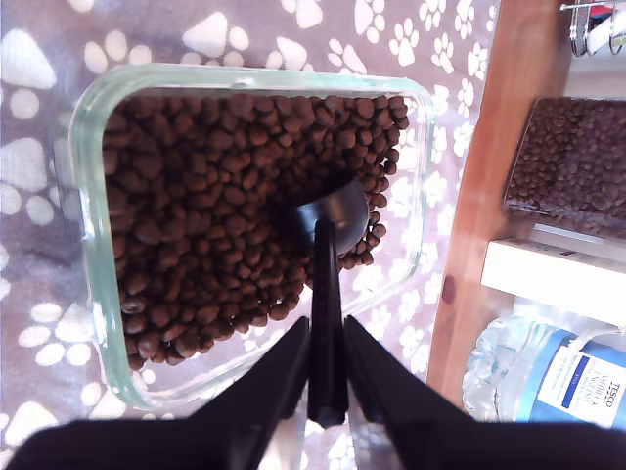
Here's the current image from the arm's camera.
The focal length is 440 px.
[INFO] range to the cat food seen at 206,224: 7 in
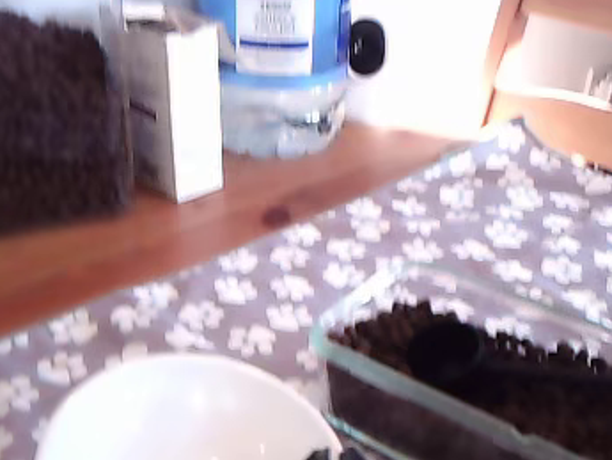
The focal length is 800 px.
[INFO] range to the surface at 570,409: 16 in
